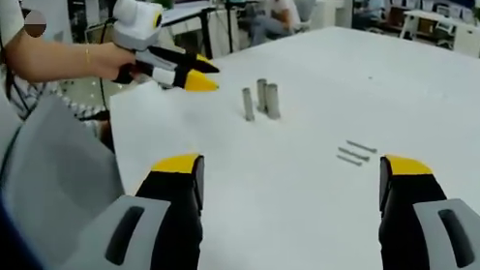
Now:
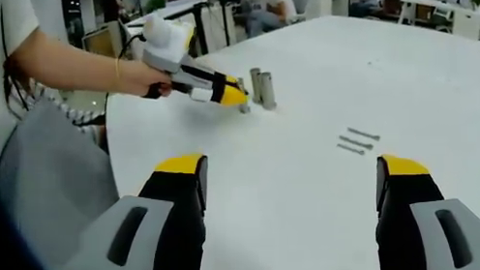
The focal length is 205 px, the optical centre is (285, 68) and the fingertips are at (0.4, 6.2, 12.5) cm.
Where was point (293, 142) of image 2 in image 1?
[295, 151]
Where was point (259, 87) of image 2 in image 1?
[265, 97]
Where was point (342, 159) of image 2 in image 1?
[341, 170]
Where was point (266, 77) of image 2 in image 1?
[272, 89]
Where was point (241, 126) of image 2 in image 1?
[245, 133]
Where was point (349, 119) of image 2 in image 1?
[349, 131]
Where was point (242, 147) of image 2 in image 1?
[244, 153]
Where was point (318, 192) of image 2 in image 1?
[318, 198]
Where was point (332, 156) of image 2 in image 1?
[332, 166]
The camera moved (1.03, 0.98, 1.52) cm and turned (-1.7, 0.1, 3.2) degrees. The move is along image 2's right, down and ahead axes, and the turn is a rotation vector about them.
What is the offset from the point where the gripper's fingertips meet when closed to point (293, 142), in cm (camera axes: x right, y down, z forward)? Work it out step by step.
In image 1: (295, 151)
Lens distortion: small
With the camera's turn undone = (295, 151) rotated by (1.7, -0.1, -3.2) degrees = (299, 143)
Parallax in x = 299 − 293 = 6 px, too small to triangulate
Estimated depth ≈ 27.7 cm
Right of the camera ≈ 1.2 cm
Down from the camera ≈ 10.6 cm
From the fingertips = (right, down, depth) − fingertips = (1.2, 10.6, 27.7) − (0.4, 6.2, 12.5) = (0.8, 4.4, 15.2) cm
Between the fingers? no
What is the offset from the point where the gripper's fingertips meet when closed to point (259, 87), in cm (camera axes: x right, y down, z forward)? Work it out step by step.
In image 1: (265, 97)
Lens distortion: small
With the camera's turn undone = (265, 97) rotated by (1.7, -0.1, -3.2) degrees = (266, 92)
Parallax in x = 266 − 259 = 7 px, too small to triangulate
Estimated depth ≈ 36.9 cm
Right of the camera = (x − centre x) × depth / focal length = (259 − 285) × 36.9 / 205 = -4.7 cm
Down from the camera = (y − centre y) × depth / focal length = (87 − 68) × 36.9 / 205 = 3.4 cm
From the fingertips = (right, down, depth) − fingertips = (-4.7, 3.4, 36.9) − (0.4, 6.2, 12.5) = (-5.1, -2.8, 24.4) cm
Between the fingers? no
